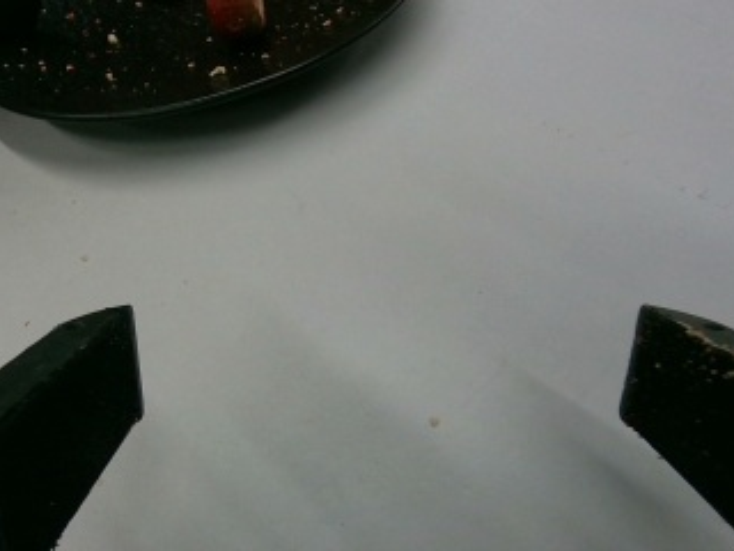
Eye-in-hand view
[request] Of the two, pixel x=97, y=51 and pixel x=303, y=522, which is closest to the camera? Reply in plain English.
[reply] Pixel x=303, y=522, by the look of it.
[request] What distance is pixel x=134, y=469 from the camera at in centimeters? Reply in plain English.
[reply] 11.5 cm or so.
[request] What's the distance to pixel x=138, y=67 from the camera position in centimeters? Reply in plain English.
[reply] Its depth is about 19.5 cm.
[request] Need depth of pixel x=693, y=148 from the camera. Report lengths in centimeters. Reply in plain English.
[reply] Somewhere near 16.2 cm.
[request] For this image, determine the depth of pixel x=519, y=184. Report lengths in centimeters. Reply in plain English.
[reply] 15.8 cm from the camera.
